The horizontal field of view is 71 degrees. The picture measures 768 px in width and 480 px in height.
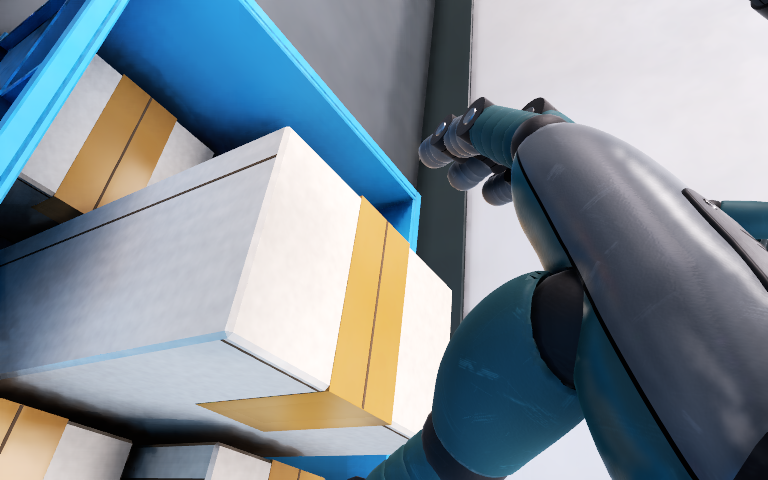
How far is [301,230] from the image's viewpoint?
0.22 meters

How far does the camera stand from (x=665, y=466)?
0.231 ft

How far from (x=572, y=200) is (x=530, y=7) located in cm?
110.6

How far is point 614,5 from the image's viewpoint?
94.6cm

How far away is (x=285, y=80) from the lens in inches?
15.38

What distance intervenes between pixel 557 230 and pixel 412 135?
0.92 meters

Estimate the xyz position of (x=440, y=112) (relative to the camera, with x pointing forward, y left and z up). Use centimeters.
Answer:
(104.3, -11.0, 24.9)

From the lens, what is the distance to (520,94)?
95.7 cm

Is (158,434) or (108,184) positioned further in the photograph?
(108,184)

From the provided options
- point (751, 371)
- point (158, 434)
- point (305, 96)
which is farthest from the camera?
point (305, 96)

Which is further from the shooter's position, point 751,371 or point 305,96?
point 305,96

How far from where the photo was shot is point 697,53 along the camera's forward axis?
0.80 meters

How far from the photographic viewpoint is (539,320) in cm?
9.6

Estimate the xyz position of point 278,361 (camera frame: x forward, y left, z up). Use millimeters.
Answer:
(196, 39, -45)

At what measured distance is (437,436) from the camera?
0.12m

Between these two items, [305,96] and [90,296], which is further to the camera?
[305,96]

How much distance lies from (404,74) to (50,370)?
0.90m

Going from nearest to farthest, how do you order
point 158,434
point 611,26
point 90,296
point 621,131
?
point 90,296 → point 158,434 → point 621,131 → point 611,26

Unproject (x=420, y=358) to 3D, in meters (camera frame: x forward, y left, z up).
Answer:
(0.284, -0.019, -0.063)

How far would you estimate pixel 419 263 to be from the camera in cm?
30.8

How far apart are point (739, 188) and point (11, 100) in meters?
0.73

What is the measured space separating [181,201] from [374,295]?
10.1 cm

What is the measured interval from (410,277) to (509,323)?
0.20 metres
